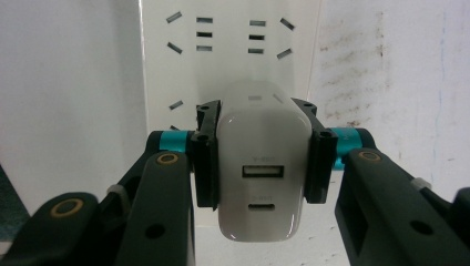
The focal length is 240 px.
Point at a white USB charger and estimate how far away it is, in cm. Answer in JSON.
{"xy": [261, 178], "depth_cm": 8.7}
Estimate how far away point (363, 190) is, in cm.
6.5
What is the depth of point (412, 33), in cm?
14.6
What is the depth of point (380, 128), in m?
0.165
